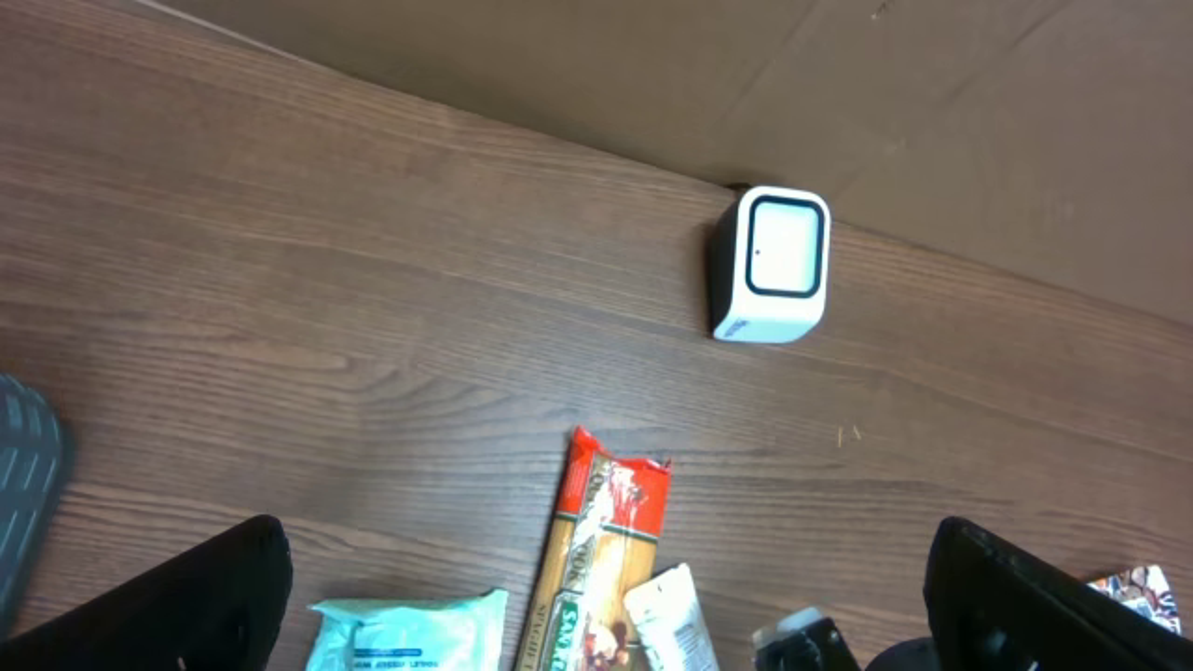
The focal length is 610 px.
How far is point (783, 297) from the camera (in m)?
0.519
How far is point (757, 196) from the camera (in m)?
0.513
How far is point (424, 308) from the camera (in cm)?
50.4
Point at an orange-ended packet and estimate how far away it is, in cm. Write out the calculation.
Pixel: (606, 528)
Endpoints: (547, 548), (651, 570)
Apparent span = √((651 − 547)² + (570 − 548)²) = 106 px
Actual span ≈ 8.1 cm
Depth = focal length × actual span / apparent span = 610 × 8.1 / 106 = 46.6 cm
